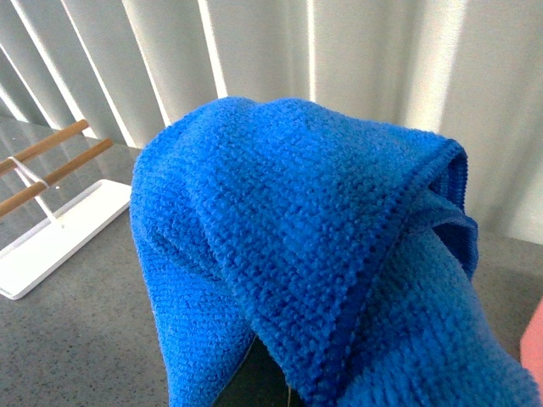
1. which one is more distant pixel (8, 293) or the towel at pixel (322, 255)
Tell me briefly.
Pixel (8, 293) is more distant.
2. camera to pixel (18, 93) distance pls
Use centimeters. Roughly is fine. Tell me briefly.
Somewhere near 87 centimeters.
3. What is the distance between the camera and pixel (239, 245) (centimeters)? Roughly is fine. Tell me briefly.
That's 7 centimeters.
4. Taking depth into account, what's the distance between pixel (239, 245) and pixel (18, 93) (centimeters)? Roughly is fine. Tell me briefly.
108 centimeters
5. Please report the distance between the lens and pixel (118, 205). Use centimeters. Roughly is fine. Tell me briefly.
Roughly 60 centimeters.
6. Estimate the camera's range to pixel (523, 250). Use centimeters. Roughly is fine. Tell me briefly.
Its depth is about 43 centimeters.
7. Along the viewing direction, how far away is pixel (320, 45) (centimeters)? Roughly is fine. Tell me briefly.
Pixel (320, 45) sits about 42 centimeters away.
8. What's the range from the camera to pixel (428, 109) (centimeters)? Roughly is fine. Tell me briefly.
Somewhere near 41 centimeters.
